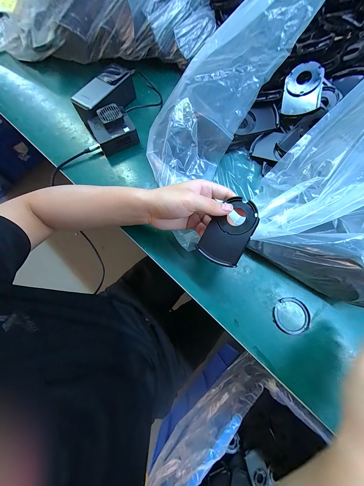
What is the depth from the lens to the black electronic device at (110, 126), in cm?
37.2
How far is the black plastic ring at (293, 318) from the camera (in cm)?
28.2
